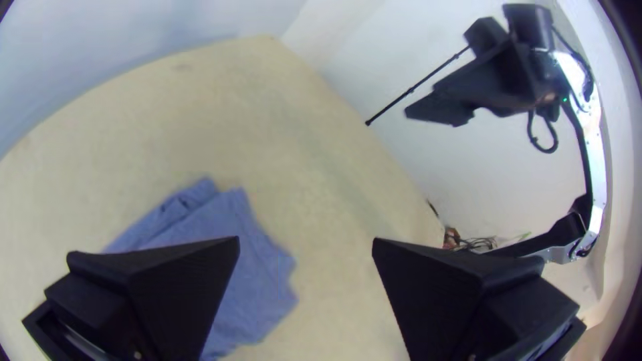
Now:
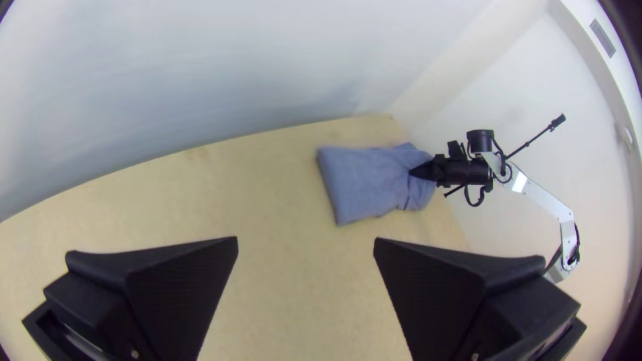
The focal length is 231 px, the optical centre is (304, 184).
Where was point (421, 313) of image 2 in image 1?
on the gripper
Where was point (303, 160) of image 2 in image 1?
[135, 107]
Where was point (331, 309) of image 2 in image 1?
hidden
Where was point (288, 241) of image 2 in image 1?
[116, 225]
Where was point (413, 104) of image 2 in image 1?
[314, 27]
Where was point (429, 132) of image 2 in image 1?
[342, 59]
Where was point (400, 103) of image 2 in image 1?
[296, 28]
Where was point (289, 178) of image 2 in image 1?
[114, 136]
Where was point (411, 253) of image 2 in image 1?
on the gripper
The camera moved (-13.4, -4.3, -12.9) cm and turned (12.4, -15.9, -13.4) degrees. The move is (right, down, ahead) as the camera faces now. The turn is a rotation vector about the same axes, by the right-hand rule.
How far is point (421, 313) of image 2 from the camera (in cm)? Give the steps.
Match in image 1: it moves with the camera, so can't triangulate
Depth ≈ 6.5 cm
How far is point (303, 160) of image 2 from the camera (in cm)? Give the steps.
Match in image 1: (135, 107)
Lens distortion: too large to triangulate
Depth ≈ 45.5 cm
